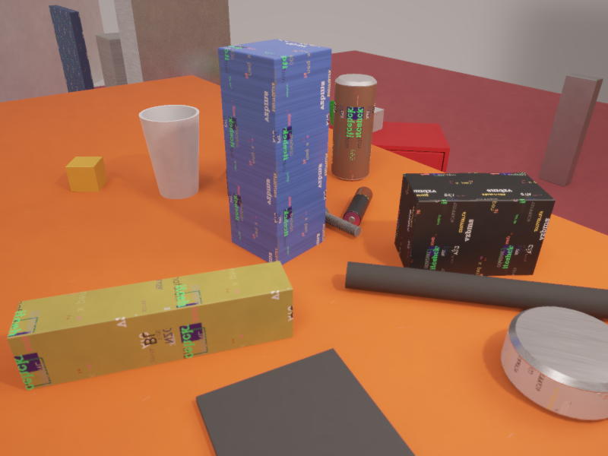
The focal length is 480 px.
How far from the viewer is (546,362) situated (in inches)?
12.81

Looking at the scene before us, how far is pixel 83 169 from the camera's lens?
607 millimetres

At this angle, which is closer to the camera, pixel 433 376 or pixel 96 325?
pixel 96 325

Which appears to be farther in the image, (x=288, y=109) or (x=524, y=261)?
(x=524, y=261)

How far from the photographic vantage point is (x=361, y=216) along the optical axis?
21.45 inches

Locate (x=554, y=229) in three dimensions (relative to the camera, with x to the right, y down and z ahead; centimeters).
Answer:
(28.6, 0.2, 55.3)

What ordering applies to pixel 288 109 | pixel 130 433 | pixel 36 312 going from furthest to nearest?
pixel 288 109 > pixel 36 312 > pixel 130 433

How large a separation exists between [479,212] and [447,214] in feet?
0.095

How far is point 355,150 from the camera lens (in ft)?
2.085

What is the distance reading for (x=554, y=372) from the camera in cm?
31.9

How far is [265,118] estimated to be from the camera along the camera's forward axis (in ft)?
1.349

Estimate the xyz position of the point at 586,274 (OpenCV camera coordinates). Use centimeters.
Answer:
(27.8, 4.6, 47.6)

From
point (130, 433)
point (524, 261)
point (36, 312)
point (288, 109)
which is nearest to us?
point (130, 433)

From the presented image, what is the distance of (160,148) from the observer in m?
0.569

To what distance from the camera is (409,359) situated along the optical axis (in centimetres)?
37.3

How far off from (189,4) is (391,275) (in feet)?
5.444

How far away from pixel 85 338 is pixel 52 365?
0.032m

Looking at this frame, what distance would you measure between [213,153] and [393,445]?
549 millimetres

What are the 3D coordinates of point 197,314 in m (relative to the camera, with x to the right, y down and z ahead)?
(-0.078, 0.063, 0.354)

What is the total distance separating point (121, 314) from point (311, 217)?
0.215 metres

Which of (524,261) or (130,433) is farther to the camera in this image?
(524,261)

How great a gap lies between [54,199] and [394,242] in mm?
421

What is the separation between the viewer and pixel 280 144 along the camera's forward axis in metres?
0.419
